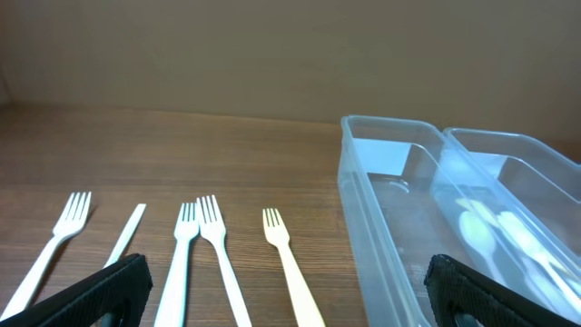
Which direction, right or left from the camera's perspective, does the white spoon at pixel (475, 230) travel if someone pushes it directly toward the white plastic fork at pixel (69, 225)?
left
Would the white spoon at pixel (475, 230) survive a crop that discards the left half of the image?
yes
